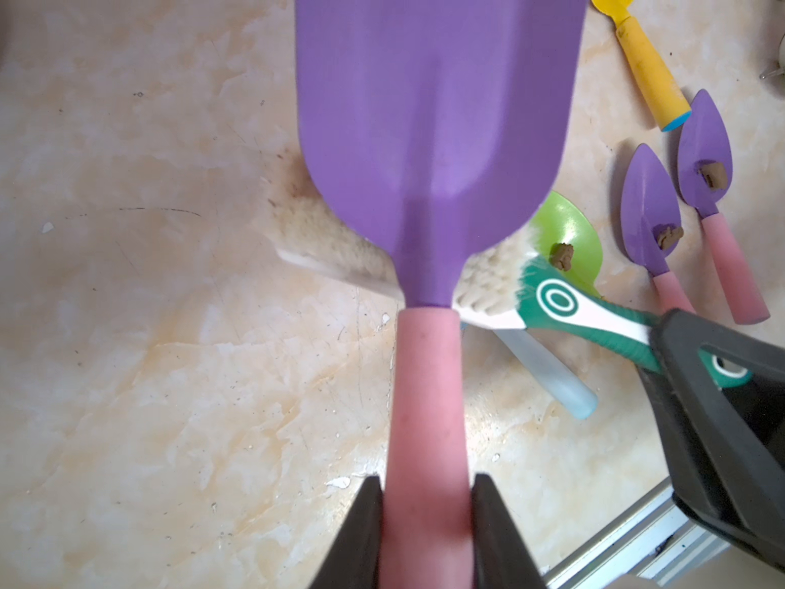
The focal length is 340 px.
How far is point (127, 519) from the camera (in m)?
0.223
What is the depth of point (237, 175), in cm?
24.5
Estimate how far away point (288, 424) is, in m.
0.248
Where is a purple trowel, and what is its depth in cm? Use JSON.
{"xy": [705, 163], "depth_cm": 34.1}
